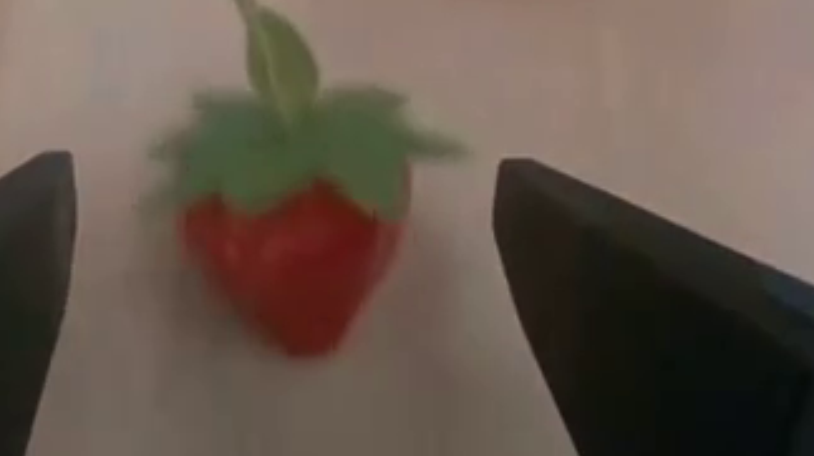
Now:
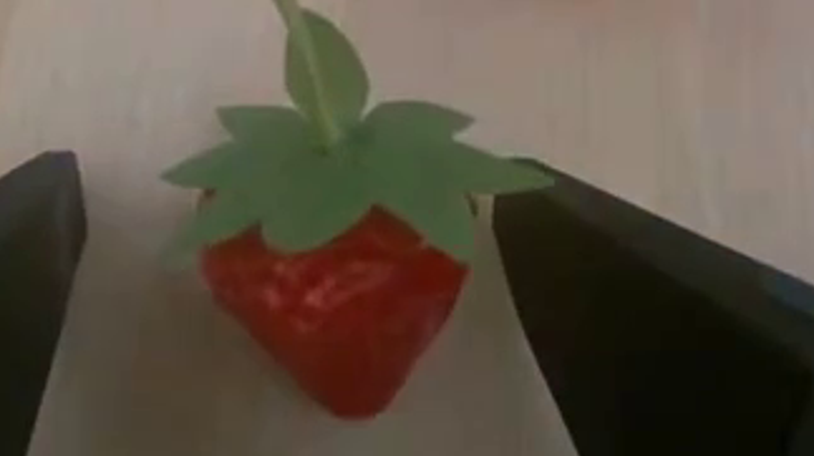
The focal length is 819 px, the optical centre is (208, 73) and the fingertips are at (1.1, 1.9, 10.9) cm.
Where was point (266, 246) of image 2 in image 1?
[228, 210]
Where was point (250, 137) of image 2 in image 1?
[219, 118]
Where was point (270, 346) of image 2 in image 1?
[231, 296]
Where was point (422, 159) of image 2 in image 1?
[363, 134]
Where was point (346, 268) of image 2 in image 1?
[296, 228]
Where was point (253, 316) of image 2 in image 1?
[217, 270]
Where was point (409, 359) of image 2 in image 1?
[352, 306]
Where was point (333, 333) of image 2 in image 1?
[289, 281]
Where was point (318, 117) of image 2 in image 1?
[273, 100]
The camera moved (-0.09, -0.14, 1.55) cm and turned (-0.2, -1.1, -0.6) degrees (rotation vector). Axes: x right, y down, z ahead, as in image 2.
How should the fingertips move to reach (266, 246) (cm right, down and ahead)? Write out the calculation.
Match in image 1: (228, 210)
Lens distortion: small
With the camera's turn undone = (228, 210) rotated by (0.2, 1.1, 0.6) degrees = (242, 207)
Disparity in y = 207 − 246 = -39 px
Pixels from centre = 207 − 73 = 134 px
Depth = (focal length × move down − pixels from centre × move ahead) ÷ disparity = (819 × (-0.14) − 134 × 1.55) ÷ (-39) = (-114.66 − 207.7) ÷ (-39) = -322.36 ÷ (-39) = 8.3 cm
Right of the camera = (x − centre x) × depth ÷ focal length = (266 − 208) × 8.3 ÷ 819 = 0.6 cm
Down from the camera = (y − centre y) × depth ÷ focal length = (246 − 73) × 8.3 ÷ 819 = 1.8 cm
From the fingertips = (right, down, depth) − fingertips = (0.6, 1.8, 8.3) − (1.1, 1.9, 10.9) = (-0.5, -0.1, -2.6) cm
Would the fingertips close on that exact spot? maybe
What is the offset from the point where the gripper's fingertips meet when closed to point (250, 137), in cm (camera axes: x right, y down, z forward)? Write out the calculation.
Match in image 1: (219, 118)
Lens distortion: small, but the shift is too small to rely on once the turn is undone
Depth by eye ≈ 10.0 cm
Right of the camera = (x − centre x) × depth ÷ focal length = (250 − 208) × 10.0 ÷ 819 = 0.5 cm
Down from the camera = (y − centre y) × depth ÷ focal length = (137 − 73) × 10.0 ÷ 819 = 0.8 cm
From the fingertips = (right, down, depth) − fingertips = (0.5, 0.8, 10.0) − (1.1, 1.9, 10.9) = (-0.6, -1.1, -0.9) cm
Would the fingertips close on that exact spot? maybe
